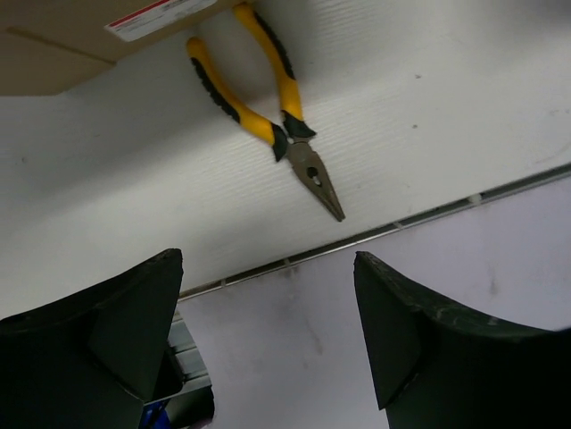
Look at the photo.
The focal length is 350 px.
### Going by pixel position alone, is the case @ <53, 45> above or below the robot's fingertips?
above

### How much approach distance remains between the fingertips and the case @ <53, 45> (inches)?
2.6 in

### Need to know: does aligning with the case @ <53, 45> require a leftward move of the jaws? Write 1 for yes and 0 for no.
1

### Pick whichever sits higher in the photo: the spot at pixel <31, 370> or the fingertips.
the fingertips

